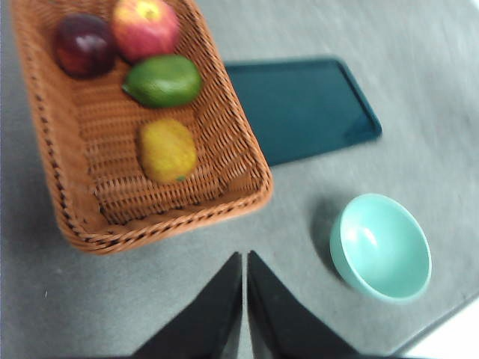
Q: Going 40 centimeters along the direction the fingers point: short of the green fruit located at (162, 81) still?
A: No
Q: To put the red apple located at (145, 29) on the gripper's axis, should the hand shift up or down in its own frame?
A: Up
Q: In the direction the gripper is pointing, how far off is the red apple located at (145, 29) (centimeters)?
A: ~28.9 centimeters
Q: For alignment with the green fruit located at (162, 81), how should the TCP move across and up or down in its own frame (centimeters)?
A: Left 8.7 centimeters, up 4.3 centimeters
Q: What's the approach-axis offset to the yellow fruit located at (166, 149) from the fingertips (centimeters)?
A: ~21.3 centimeters
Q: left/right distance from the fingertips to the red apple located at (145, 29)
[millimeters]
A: Left 106 millimeters
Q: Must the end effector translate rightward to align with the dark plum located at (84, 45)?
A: No
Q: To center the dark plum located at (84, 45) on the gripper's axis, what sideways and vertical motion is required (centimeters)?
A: Left 15.9 centimeters, up 7.7 centimeters
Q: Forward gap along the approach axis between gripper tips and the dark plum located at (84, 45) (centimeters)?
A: ~25.4 centimeters
